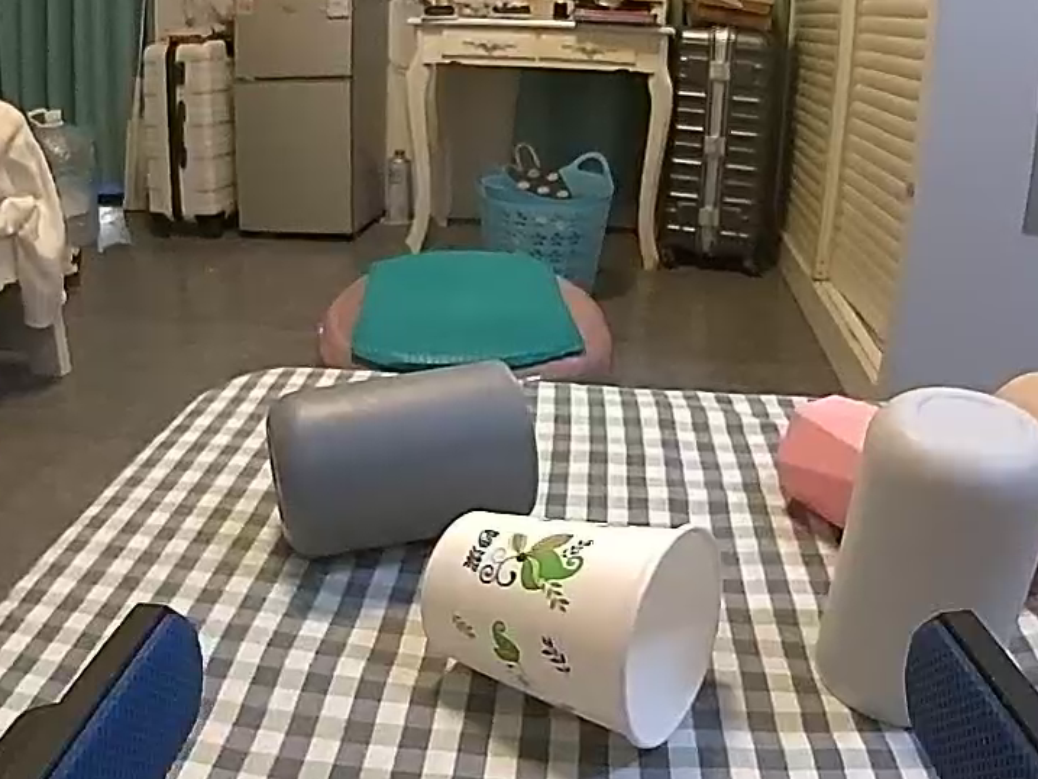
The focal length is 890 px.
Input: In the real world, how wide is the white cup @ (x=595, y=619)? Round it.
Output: 6 centimeters
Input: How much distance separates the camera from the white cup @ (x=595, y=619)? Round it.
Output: 24 centimeters
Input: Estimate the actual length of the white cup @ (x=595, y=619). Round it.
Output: 9 centimeters
